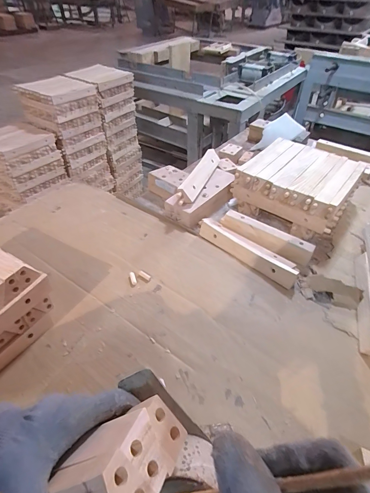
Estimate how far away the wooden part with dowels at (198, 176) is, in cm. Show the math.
Edge pixels: (215, 152), (183, 201)
Physical span ≈ 16.6 cm
Apparent span = √((215 − 183)² + (201 − 152)²) = 59 px
Focal length ≈ 290 px
Distance = focal length × physical span / apparent span = 290 × 16.6 / 59 = 81.6 cm
